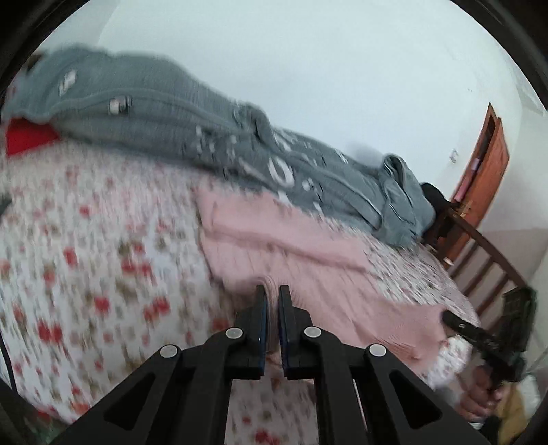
### Roughly how far is the pink knit garment at (274, 246) from the surface at (336, 167) in the actual scene (m)? Answer in JSON.
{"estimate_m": 0.486}

### Estimate depth: the pink knit garment at (274, 246). I need it in m. Answer in JSON.
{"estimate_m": 0.379}

### Could you estimate how far the surface at (161, 233) is from the camera (m)? Answer in JSON.
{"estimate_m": 0.293}

### am i right that the surface at (336, 167) is further from camera than the surface at (144, 183)
Answer in JSON.
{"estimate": true}

### Measure how far the surface at (338, 268) and the surface at (144, 183) are from each other. I need it in m. Answer in JSON.
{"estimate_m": 0.456}

### depth of the surface at (178, 120)
I need it in m. Answer in JSON.
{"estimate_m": 0.458}

### If you measured straight from the surface at (161, 233) to the surface at (369, 224) with a ruler, what would you get (m)? Answer in JSON.
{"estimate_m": 0.738}

### Please report the distance between the lens and the surface at (369, 224). I need it in m. Answer in JSON.
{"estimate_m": 0.771}

